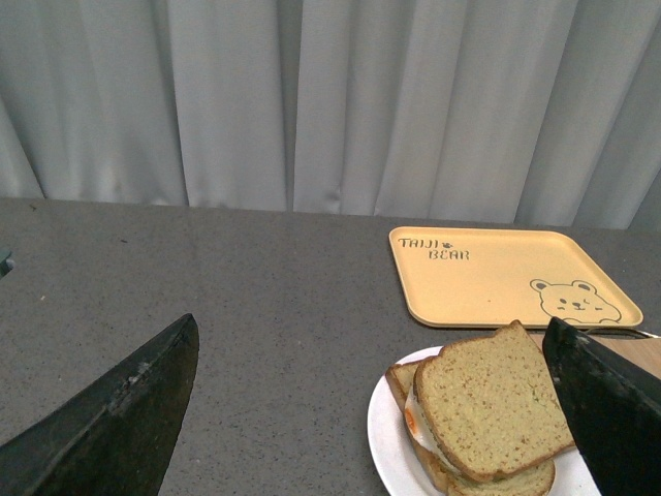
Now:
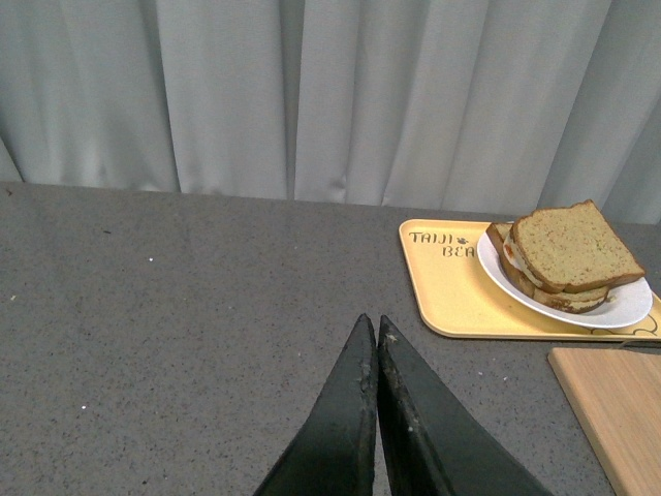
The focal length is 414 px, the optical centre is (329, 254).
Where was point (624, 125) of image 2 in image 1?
[589, 139]
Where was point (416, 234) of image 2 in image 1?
[405, 239]
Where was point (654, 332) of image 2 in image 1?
[618, 321]
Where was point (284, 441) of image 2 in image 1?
[287, 414]
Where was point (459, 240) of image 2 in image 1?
[444, 244]
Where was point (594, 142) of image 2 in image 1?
[564, 154]
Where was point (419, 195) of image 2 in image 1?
[408, 205]
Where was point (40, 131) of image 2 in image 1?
[63, 152]
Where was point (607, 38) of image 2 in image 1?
[568, 64]
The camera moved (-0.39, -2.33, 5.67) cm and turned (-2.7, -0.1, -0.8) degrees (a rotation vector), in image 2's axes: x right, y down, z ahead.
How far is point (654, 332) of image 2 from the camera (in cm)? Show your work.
Match in image 1: (618, 321)
Lens distortion: small
Without the rotation = (618, 321) rotated by (2.7, 0.1, 0.8) degrees = (616, 305)
Shift in x = 616 − 654 = -38 px
Pixels from centre = 616 − 329 = 287 px
Depth = (focal length × move right − pixels from centre × move ahead) ÷ shift = (414 × (-0.39) − 287 × 5.67) ÷ (-38) = (-161.46 − 1627.29) ÷ (-38) = -1788.75 ÷ (-38) = 47.1 cm
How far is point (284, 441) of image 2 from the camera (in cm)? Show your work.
Match in image 1: (287, 414)
Lens distortion: small
Without the rotation = (287, 414) rotated by (2.7, 0.1, 0.8) degrees = (286, 391)
Shift in y = 391 − 441 = -50 px
Pixels from centre = 391 − 254 = 137 px
Depth = (focal length × move down − pixels from centre × move ahead) ÷ shift = (414 × (-2.33) − 137 × 5.67) ÷ (-50) = (-964.62 − 776.79) ÷ (-50) = -1741.41 ÷ (-50) = 34.8 cm
